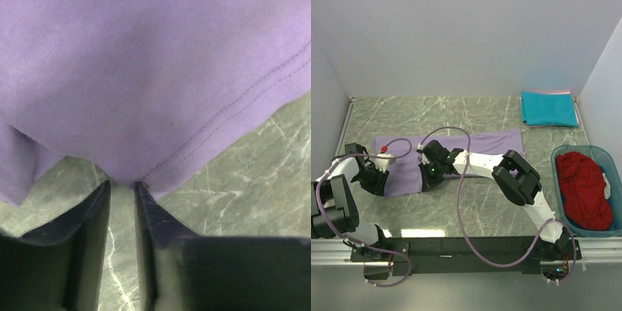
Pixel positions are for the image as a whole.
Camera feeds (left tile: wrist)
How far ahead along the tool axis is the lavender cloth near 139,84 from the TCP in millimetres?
10
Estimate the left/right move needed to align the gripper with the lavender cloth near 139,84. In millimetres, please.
right 9
